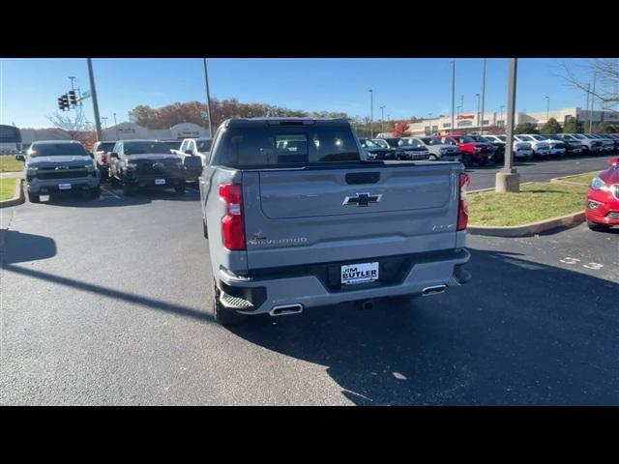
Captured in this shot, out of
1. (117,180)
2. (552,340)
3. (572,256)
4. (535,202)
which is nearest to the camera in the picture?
(552,340)

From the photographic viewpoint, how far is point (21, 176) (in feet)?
77.3

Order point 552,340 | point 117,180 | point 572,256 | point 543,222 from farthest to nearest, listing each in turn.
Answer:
1. point 117,180
2. point 543,222
3. point 572,256
4. point 552,340

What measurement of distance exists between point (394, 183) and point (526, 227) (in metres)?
5.24

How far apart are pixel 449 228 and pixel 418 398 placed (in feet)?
4.69

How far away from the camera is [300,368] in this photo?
3299 mm

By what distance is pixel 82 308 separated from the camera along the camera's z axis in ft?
15.1

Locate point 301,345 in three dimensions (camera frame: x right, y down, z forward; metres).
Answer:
(-0.08, 1.05, 3.69)

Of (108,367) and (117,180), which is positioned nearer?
(108,367)

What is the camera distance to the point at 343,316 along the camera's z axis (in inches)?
169

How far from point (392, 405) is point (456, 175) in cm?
194

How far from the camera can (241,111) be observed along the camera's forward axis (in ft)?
258

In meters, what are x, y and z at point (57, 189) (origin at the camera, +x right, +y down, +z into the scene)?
(-7.98, -1.33, 12.61)

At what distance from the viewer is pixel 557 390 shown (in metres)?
2.91

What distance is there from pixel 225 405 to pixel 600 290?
4.48m

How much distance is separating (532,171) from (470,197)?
35.5 ft

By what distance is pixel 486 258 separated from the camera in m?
6.04

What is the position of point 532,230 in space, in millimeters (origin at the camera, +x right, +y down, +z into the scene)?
(4093, -27, 7312)

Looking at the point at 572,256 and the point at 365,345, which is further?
the point at 572,256

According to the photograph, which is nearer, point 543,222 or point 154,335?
point 154,335

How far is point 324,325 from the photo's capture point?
13.4ft

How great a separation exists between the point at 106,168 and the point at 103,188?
928 millimetres

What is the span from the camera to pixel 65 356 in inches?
140
